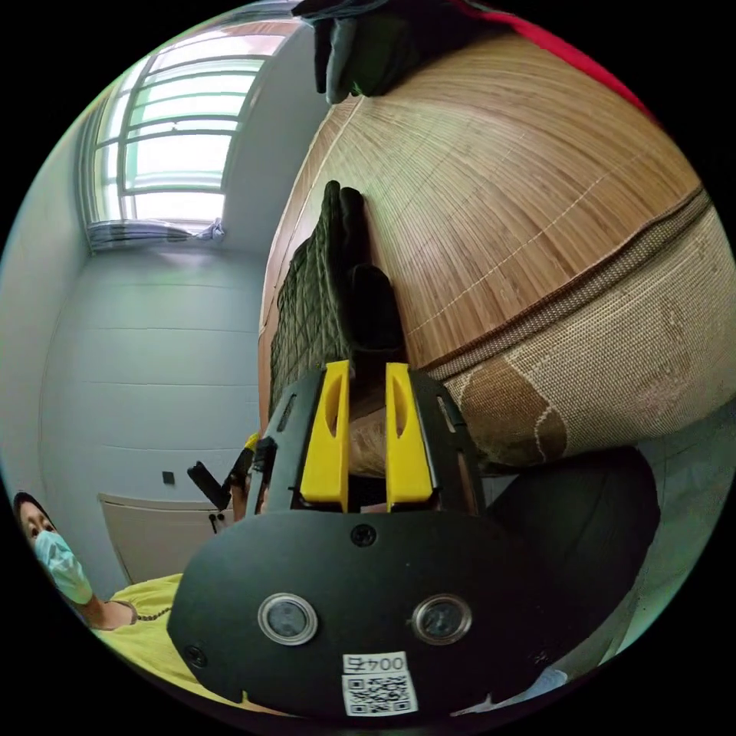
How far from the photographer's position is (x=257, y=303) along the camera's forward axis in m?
1.997

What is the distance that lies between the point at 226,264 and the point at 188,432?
1.821 metres

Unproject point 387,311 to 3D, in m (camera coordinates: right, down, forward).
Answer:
(0.016, -0.057, 0.185)

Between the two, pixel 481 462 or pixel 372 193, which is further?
pixel 372 193

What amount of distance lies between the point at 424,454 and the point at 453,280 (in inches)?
4.74

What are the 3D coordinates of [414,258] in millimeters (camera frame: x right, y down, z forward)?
(40, -103, 171)

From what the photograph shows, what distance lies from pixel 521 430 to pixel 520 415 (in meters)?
0.010

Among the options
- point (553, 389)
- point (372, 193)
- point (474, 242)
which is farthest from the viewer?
point (372, 193)

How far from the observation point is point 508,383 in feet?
0.340

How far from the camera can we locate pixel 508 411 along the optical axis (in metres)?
0.105

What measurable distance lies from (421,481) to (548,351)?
88 mm

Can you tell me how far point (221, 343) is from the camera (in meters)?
1.703

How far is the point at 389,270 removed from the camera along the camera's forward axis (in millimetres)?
201

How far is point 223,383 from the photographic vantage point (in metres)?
1.623

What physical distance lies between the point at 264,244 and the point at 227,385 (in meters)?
1.655

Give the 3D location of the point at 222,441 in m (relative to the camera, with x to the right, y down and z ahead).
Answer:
(-1.215, 0.549, 1.479)

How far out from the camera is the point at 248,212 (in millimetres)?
1617

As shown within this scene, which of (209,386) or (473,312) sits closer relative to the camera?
(473,312)

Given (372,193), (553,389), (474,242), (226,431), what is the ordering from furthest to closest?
(226,431) > (372,193) > (474,242) > (553,389)

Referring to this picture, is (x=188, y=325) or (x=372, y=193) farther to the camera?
(x=188, y=325)

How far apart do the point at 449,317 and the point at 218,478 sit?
1.978 m

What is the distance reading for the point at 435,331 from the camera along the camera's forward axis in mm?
150

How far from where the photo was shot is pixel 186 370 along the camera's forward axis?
1467 mm
